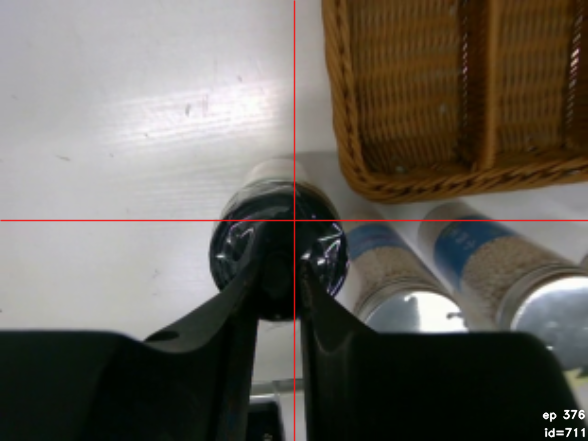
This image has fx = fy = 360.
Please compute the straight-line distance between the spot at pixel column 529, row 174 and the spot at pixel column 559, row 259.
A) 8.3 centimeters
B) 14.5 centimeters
A

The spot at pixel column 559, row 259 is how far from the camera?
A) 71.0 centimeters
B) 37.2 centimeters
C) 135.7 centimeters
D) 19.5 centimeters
D

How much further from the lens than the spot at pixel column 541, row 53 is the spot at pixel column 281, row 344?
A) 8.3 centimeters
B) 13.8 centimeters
A

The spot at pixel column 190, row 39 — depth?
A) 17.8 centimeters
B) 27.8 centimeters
B

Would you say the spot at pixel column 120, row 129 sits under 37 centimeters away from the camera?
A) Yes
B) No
A

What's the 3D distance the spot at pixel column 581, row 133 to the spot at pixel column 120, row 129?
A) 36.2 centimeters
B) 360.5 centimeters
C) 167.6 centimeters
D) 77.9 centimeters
A

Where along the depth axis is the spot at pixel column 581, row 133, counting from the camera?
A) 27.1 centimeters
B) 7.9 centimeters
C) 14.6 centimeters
A

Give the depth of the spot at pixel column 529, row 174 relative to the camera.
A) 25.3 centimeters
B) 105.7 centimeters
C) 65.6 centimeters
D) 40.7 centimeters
A

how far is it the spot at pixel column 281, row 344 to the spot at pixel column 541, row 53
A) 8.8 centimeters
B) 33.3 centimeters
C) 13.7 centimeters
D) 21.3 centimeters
B

